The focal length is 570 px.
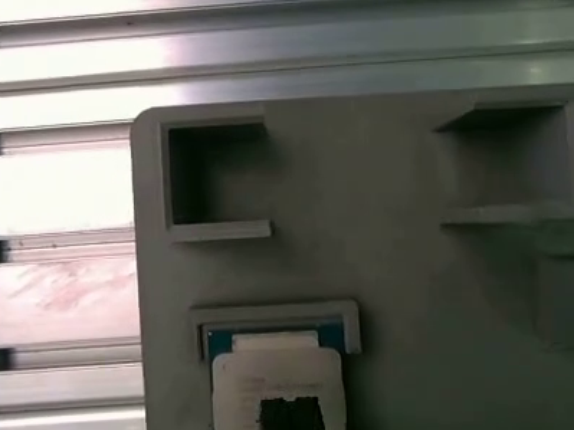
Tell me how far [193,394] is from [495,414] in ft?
0.351

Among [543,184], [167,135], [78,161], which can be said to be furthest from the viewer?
[78,161]

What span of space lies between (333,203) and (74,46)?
0.368 feet

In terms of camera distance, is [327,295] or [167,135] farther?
[327,295]

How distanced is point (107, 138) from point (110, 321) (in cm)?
6.7

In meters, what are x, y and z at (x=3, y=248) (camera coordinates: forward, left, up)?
(0.207, 0.106, -0.012)

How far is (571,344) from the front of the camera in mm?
193

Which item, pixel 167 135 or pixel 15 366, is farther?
pixel 15 366

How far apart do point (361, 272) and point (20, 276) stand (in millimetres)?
125

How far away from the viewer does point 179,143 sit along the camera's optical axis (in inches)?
6.94

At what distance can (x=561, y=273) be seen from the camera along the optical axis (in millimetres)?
195

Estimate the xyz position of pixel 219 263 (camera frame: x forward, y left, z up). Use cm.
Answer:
(20.2, 2.4, -1.7)

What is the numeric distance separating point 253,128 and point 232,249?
48 mm

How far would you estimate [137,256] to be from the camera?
20.1 centimetres

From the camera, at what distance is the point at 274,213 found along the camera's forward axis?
8.01 inches

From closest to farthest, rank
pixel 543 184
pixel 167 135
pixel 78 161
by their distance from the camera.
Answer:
pixel 167 135 → pixel 543 184 → pixel 78 161

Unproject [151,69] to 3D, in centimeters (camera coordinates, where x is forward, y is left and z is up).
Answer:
(20.8, 5.0, 5.4)

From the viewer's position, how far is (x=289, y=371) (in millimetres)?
188

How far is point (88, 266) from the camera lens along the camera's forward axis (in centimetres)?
20.6

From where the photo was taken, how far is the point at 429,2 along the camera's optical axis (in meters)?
0.213

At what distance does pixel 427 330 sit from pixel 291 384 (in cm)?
5.4

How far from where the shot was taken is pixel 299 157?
204 millimetres
